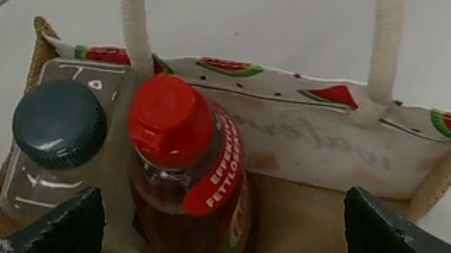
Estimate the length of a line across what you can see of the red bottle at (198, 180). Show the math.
Physical size ≈ 4.7 cm
Opposite edges: (135, 191), (245, 173)
Size in pixels = √((245 − 135)² + (191 − 173)²) = 111 px
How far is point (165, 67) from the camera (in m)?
0.264
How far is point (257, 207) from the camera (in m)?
0.367
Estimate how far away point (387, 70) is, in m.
0.210
